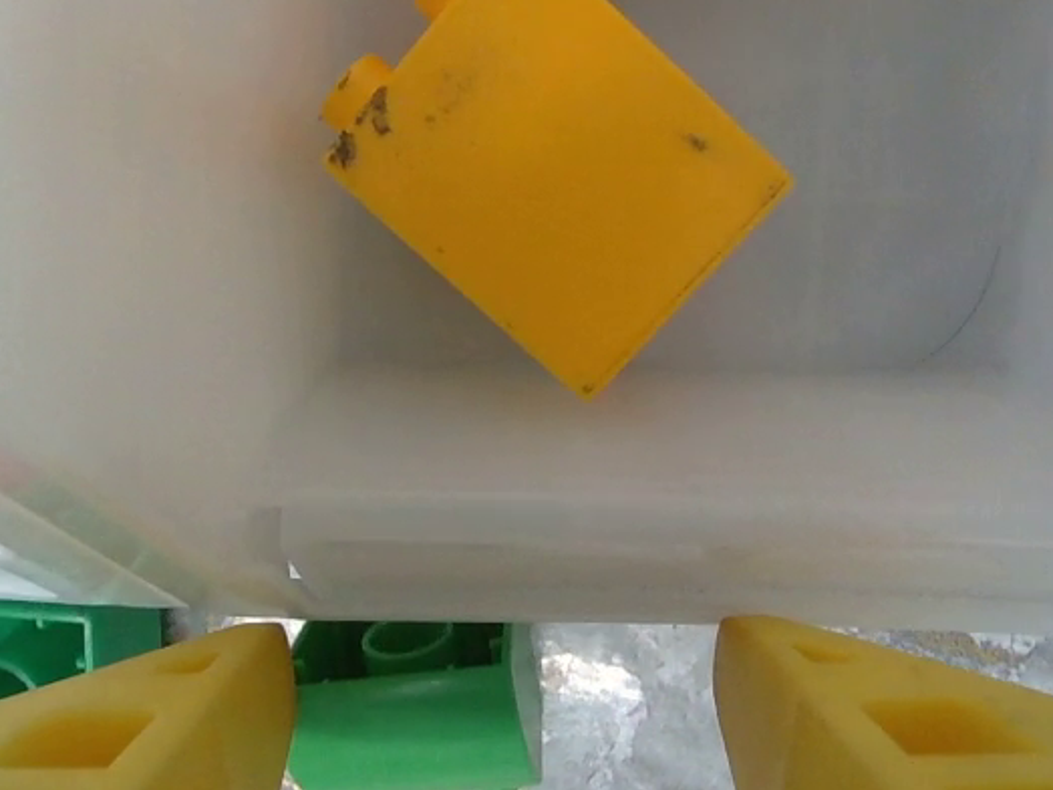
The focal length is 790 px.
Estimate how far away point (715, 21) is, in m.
0.108
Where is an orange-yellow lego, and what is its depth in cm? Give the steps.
Location: (538, 152)
Opposite edges: (420, 41), (689, 293)
Apparent size = sqrt((689 - 420)^2 + (293 - 41)^2) = 369 px
Real size: about 3.8 cm
Depth = focal length * real size / apparent size = 790 * 3.8 / 369 = 8.1 cm
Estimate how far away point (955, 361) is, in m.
0.116
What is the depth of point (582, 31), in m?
0.079
